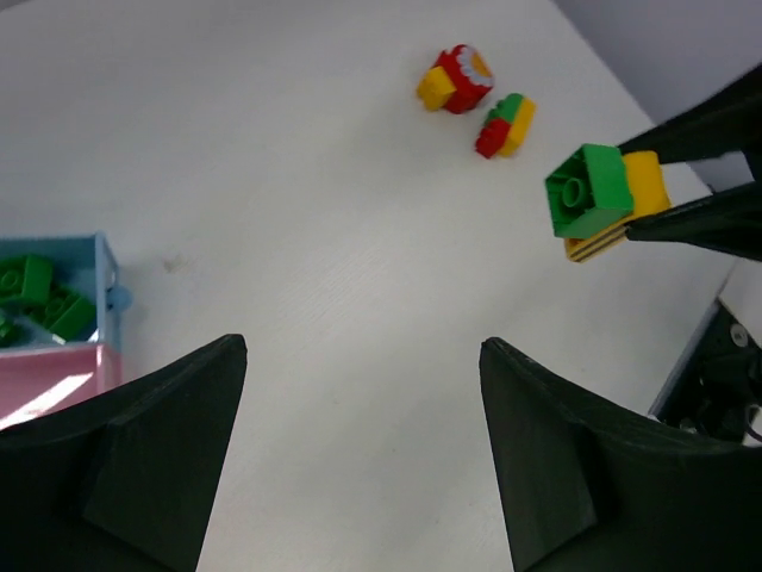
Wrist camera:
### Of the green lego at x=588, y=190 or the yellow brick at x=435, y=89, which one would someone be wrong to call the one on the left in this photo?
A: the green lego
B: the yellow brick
A

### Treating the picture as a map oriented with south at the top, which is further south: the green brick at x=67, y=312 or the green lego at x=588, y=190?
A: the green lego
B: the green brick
A

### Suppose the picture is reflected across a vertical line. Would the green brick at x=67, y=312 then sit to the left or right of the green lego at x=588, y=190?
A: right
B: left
A

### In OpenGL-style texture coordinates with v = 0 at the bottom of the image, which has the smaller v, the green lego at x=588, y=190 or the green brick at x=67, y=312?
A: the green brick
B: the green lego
A

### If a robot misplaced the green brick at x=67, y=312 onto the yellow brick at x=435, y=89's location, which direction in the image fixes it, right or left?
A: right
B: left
B

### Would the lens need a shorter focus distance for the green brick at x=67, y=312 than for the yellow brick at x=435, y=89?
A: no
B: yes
B

